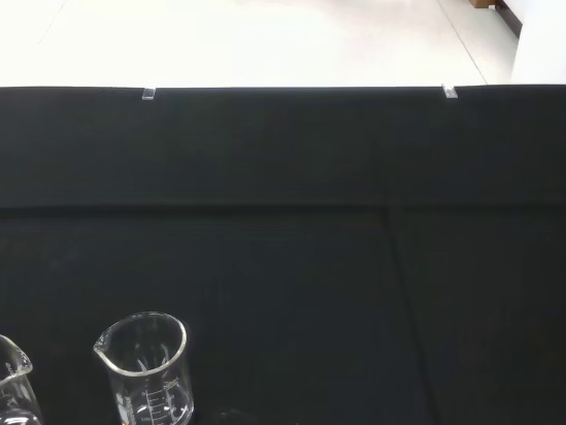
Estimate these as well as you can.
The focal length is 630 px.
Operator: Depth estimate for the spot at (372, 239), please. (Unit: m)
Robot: 0.751 metres
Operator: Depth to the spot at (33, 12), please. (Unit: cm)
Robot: 274.5 centimetres
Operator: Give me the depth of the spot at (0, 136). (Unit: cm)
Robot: 92.3 centimetres
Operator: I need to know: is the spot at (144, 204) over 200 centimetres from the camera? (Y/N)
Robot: N
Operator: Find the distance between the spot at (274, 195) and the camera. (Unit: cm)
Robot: 81.9 centimetres
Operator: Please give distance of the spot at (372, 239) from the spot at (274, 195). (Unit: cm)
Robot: 14.7 centimetres
